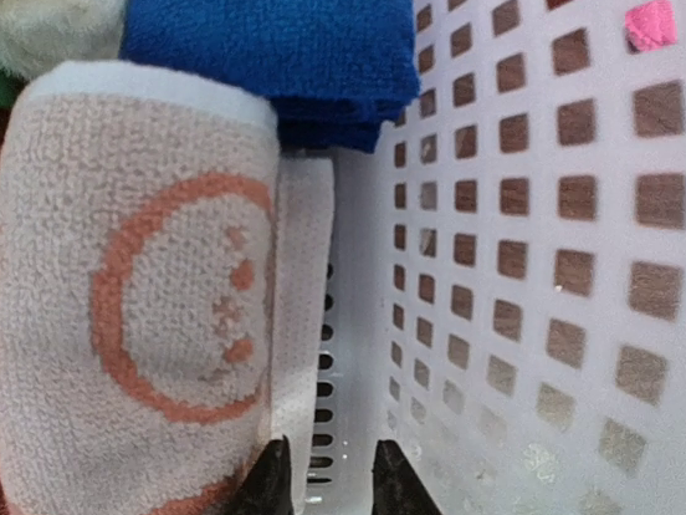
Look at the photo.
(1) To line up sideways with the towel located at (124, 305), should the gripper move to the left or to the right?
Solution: left
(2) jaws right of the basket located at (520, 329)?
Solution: nope
